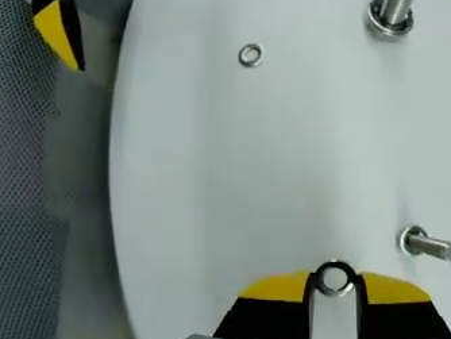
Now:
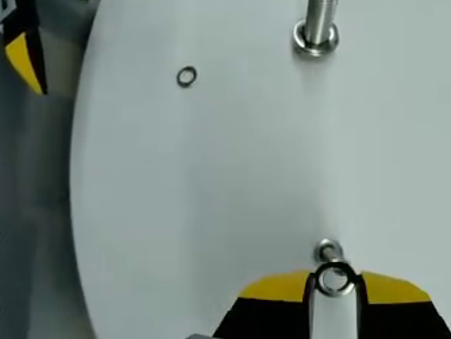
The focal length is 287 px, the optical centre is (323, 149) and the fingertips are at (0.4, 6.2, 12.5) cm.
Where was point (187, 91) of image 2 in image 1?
[250, 70]
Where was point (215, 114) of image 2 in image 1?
[284, 94]
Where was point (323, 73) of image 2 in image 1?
[398, 54]
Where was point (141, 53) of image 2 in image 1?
[192, 31]
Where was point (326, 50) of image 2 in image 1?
[401, 31]
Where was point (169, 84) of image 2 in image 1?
[230, 63]
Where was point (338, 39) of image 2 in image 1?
[412, 20]
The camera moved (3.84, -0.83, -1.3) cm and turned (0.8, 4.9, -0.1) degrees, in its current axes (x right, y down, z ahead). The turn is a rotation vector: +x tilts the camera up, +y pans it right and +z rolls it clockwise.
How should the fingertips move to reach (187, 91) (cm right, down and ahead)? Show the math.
Match in image 1: (250, 70)
Lens distortion: too large to triangulate
Estimated depth ≈ 20.3 cm
Right of the camera ≈ -10.6 cm
Down from the camera ≈ -4.6 cm
From the fingertips = (right, down, depth) − fingertips = (-10.6, -4.6, 20.3) − (0.4, 6.2, 12.5) = (-11.0, -10.8, 7.8) cm
If I closed now, would that point be between the fingertips? no
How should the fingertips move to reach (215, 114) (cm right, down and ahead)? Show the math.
Match in image 1: (284, 94)
Lens distortion: too large to triangulate
Estimated depth ≈ 20.2 cm
Right of the camera ≈ -8.1 cm
Down from the camera ≈ -2.6 cm
From the fingertips = (right, down, depth) − fingertips = (-8.1, -2.6, 20.2) − (0.4, 6.2, 12.5) = (-8.5, -8.8, 7.7) cm
If I closed now, would that point be between the fingertips? no
